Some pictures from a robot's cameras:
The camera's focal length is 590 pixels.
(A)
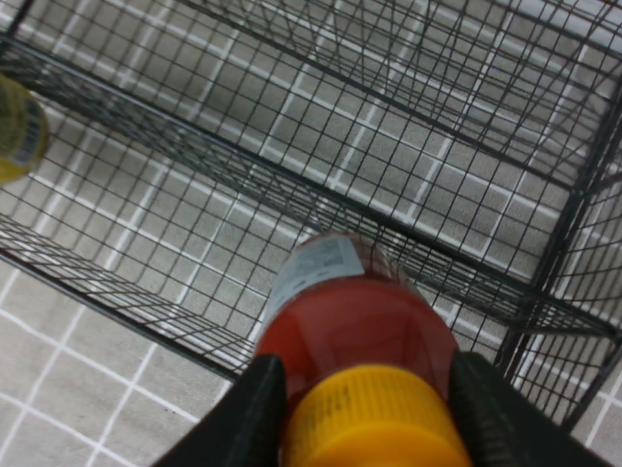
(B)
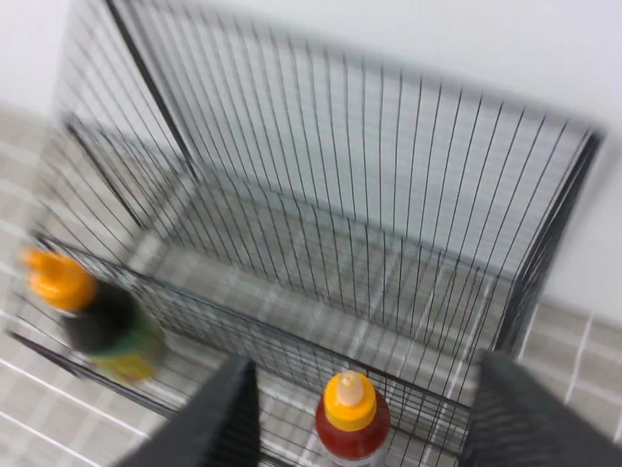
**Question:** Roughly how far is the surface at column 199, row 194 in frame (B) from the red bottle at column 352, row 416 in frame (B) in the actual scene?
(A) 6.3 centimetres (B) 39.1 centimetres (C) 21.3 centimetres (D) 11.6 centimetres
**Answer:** (B)

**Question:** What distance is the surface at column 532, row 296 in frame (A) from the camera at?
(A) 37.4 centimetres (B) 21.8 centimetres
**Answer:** (B)

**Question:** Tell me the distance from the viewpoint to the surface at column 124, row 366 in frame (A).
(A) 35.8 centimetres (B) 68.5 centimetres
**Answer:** (A)

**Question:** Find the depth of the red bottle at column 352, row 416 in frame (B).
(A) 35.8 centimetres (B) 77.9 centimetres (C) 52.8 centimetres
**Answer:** (A)

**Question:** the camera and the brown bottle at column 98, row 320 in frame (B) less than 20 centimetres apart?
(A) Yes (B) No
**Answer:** (B)

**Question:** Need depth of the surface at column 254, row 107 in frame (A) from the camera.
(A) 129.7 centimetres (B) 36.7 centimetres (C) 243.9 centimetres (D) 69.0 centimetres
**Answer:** (B)

